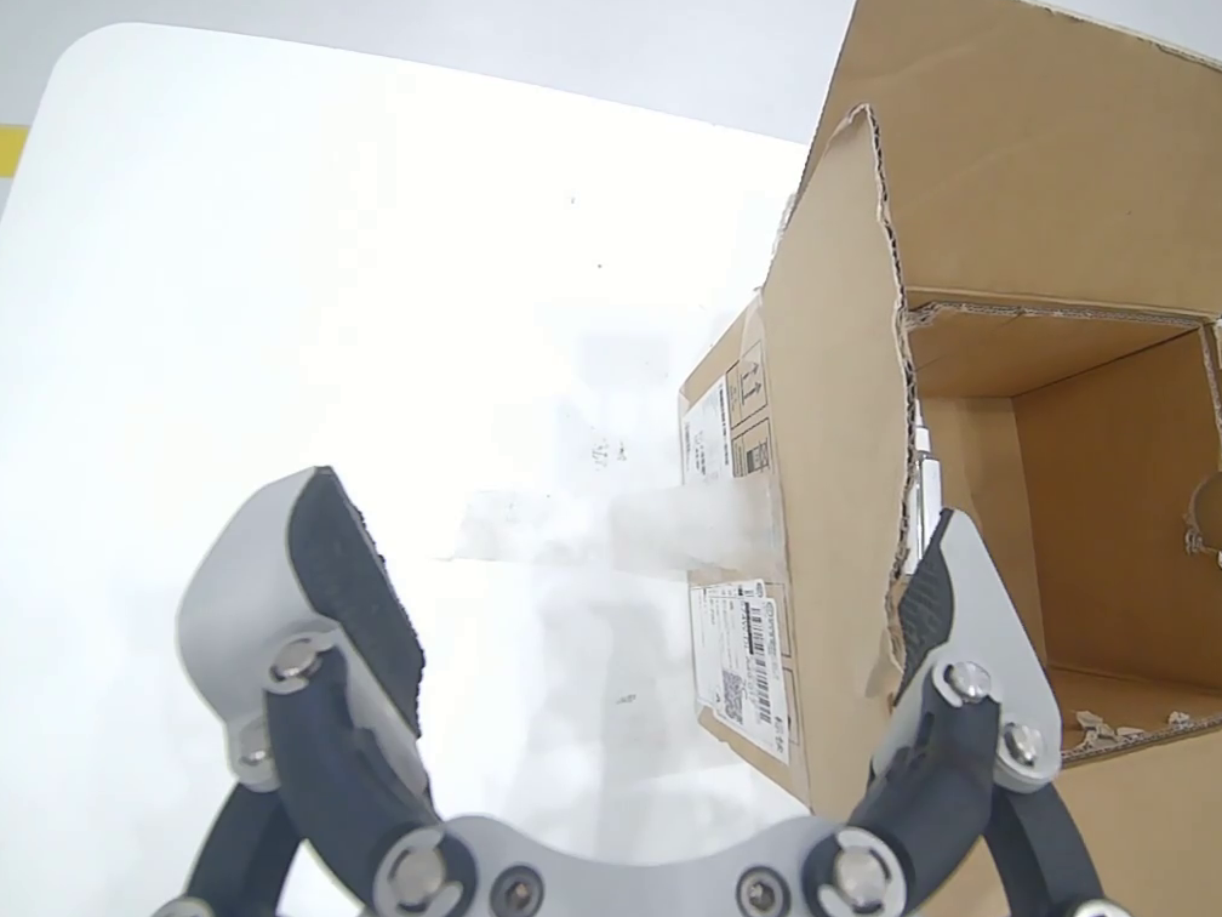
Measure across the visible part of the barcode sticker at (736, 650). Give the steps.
True size: about 8.1 cm
Endpoints: (729, 583), (746, 738)
Size in pixels = sqrt((746 - 729)^2 + (738 - 583)^2) = 156 px
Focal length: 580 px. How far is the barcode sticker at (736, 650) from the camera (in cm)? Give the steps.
Distance from the camera = focal length * true size / size in pixels = 580 * 8.1 / 156 = 30.1 cm
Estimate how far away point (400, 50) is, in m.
1.032
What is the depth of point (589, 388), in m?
0.407
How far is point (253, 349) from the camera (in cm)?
36.1
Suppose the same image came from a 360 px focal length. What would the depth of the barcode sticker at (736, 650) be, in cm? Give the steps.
Distance from the camera = focal length * true size / size in pixels = 360 * 8.1 / 156 = 18.7 cm
